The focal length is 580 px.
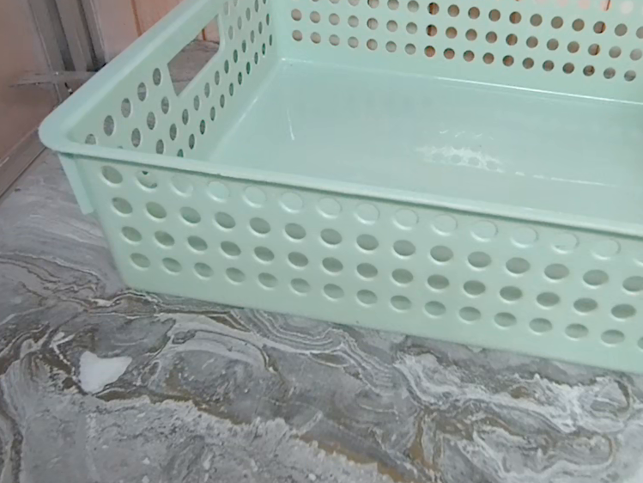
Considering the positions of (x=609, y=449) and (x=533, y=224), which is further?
(x=609, y=449)

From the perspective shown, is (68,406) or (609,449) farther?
(68,406)

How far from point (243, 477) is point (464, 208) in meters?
0.120

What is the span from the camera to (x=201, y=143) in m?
0.346

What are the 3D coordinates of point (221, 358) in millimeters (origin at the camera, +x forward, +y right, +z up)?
(259, -40, -45)

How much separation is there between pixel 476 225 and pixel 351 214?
0.047 meters

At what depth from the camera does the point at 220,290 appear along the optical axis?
0.881 ft

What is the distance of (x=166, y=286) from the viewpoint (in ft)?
0.907

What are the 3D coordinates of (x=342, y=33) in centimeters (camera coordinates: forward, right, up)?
(43.2, 1.7, 15.0)

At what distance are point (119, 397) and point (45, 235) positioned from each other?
0.361ft

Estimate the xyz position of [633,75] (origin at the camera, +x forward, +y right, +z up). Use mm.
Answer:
(382, 226, 112)

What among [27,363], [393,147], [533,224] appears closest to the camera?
[533,224]

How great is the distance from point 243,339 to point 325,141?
0.497 feet

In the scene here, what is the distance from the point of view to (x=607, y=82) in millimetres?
387

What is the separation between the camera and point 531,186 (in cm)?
33.4

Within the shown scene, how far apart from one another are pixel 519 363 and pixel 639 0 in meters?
0.257

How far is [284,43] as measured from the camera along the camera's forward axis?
1.467ft

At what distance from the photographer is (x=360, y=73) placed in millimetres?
439

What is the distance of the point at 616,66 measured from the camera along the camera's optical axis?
0.379 metres

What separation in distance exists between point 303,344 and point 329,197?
7.5 cm

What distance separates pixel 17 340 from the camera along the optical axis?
0.272 metres

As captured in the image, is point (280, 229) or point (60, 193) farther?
point (60, 193)

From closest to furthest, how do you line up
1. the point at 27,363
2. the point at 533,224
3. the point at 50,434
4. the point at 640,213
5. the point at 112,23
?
the point at 533,224 → the point at 50,434 → the point at 27,363 → the point at 640,213 → the point at 112,23
